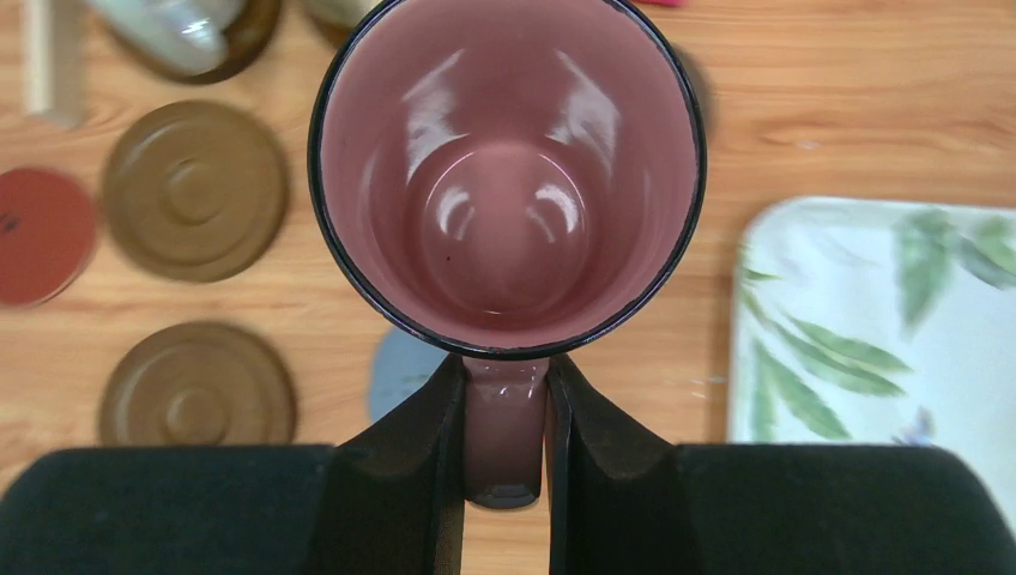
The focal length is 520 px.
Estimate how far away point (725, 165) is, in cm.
30.8
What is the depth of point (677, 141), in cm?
11.4
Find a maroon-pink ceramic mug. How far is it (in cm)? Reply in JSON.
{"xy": [506, 155], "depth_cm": 14.7}
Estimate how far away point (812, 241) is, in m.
0.298
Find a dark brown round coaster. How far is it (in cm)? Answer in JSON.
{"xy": [248, 32], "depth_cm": 30.8}
